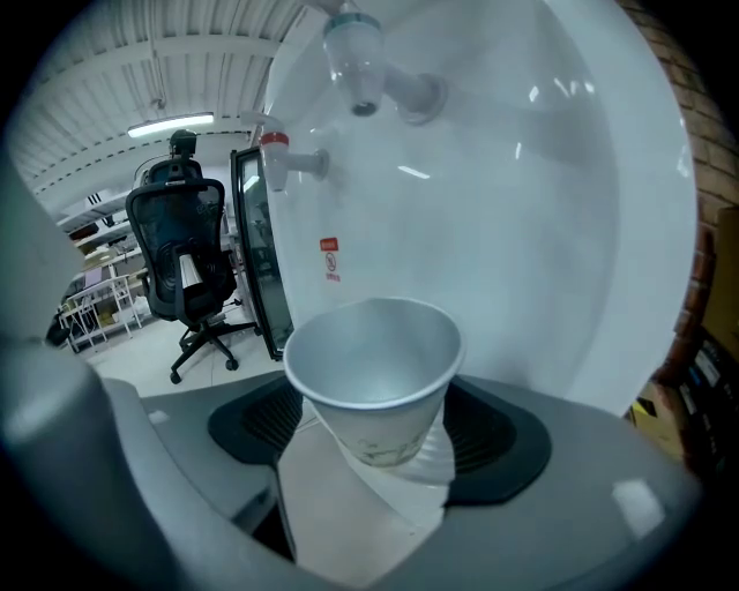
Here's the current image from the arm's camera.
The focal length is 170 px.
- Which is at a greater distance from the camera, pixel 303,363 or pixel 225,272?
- pixel 225,272
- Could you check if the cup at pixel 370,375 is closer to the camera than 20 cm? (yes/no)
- yes
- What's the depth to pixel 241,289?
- 106.9 cm
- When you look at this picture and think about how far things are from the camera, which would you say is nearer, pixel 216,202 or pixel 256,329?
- pixel 216,202
